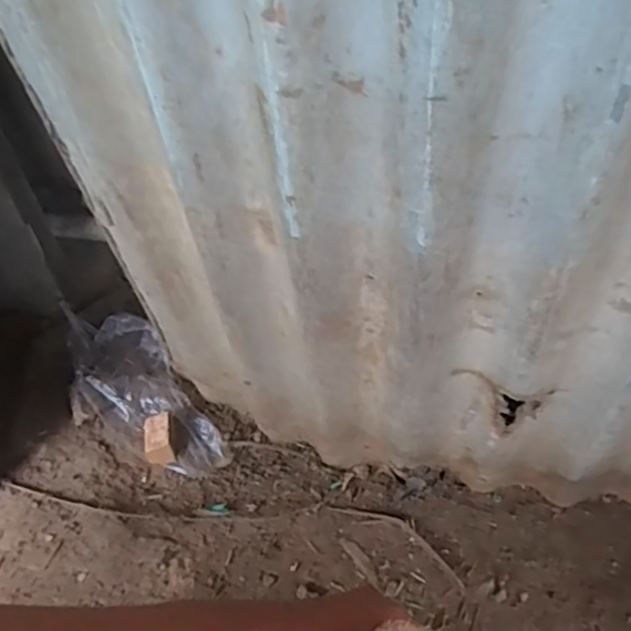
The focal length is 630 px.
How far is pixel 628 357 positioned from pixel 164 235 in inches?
13.38

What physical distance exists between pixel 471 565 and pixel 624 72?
1.570 feet

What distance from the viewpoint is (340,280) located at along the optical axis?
16.82 inches

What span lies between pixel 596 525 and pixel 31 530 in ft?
1.816

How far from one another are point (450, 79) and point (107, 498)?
1.784 ft

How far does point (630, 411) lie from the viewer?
0.465 meters

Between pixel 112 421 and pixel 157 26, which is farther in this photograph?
pixel 112 421

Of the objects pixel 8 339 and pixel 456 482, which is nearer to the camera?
pixel 456 482

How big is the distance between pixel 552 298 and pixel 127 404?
49.2cm

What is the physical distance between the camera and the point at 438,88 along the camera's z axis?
276mm

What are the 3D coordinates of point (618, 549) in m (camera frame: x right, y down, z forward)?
(0.287, 0.222, 0.596)

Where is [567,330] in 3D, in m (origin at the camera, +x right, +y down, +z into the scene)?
(0.161, 0.010, 0.402)

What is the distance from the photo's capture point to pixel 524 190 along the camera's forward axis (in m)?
0.327

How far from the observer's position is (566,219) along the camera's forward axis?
322 mm

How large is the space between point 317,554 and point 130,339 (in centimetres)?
32.9

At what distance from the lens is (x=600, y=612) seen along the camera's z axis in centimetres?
56.4

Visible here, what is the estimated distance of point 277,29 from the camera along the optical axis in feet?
0.927

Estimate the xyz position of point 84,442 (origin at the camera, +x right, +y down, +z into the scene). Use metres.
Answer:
(-0.251, 0.138, 0.684)

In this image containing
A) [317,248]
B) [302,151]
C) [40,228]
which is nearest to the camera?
[302,151]

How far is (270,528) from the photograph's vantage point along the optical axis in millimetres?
629

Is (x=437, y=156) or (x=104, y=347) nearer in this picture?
(x=437, y=156)

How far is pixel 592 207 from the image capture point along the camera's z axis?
312 millimetres

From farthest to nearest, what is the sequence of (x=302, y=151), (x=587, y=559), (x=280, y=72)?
(x=587, y=559) > (x=302, y=151) > (x=280, y=72)
